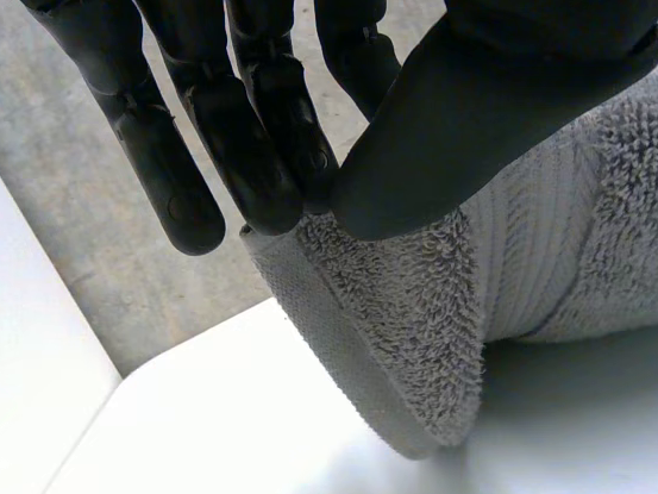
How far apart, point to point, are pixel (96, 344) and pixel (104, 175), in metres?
My estimate is 0.21 metres.

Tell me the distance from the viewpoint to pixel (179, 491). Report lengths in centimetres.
32 centimetres or so.

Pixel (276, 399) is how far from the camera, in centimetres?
About 38 centimetres from the camera.

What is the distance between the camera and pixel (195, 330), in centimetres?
Roughly 63 centimetres.

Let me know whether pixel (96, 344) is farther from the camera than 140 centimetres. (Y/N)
N

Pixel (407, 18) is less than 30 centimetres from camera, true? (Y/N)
N

